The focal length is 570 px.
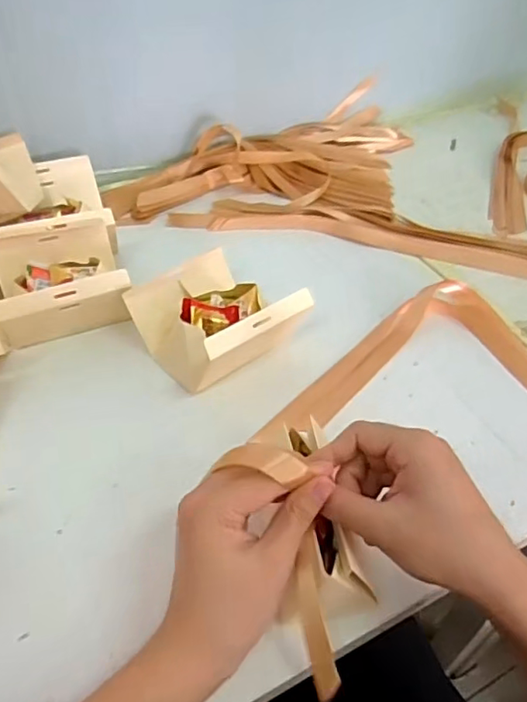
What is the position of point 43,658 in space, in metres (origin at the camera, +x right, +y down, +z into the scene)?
(-0.152, 0.212, 0.392)

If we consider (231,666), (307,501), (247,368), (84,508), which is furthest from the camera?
(247,368)

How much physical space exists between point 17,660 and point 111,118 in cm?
69.3

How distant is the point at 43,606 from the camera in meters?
0.415

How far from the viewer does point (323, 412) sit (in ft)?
1.802

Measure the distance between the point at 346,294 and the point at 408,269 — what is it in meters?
0.087

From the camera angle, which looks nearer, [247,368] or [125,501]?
[125,501]

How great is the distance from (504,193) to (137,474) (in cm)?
64.8

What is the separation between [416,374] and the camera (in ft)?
1.900

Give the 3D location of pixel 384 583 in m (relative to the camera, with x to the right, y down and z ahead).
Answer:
(0.089, 0.171, 0.414)

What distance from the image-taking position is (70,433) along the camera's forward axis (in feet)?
1.723

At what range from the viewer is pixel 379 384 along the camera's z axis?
575mm

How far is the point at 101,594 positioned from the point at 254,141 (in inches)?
27.62

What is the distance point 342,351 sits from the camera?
606 millimetres

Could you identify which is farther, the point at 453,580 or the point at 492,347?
the point at 492,347

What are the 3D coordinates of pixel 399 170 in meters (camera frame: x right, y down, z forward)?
(0.208, -0.276, 0.874)

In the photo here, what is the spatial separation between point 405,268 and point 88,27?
1.701 ft

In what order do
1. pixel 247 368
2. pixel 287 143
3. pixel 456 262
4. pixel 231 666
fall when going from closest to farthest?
1. pixel 231 666
2. pixel 247 368
3. pixel 456 262
4. pixel 287 143

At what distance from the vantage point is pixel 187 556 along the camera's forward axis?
0.340 metres

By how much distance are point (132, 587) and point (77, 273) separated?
348 millimetres

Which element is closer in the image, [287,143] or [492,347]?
[492,347]

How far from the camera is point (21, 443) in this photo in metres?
0.515

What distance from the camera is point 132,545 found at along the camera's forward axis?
0.449 meters
